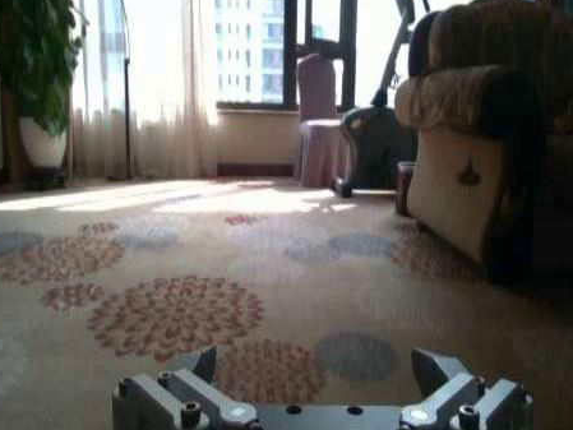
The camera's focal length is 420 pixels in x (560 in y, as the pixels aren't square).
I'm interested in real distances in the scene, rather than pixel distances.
Let me check the distance from point x=350, y=152 to point x=52, y=239. Answer in a sentence.
It's about 2.18 metres.
From where this photo was taken, how far away is point x=259, y=109? Answer in a sentence.
It's roughly 4.07 metres from the lens.
In terms of depth, which comes first from the camera: point x=52, y=239 or point x=92, y=29? Answer in a sentence.
It's point x=52, y=239.
How far is point x=152, y=8 from me, looking through this camera? Answer in a sentence.
Point x=152, y=8 sits about 3.74 metres away.
For this image, determine the depth of point x=290, y=213. Tell me briefly.
2.73 metres.
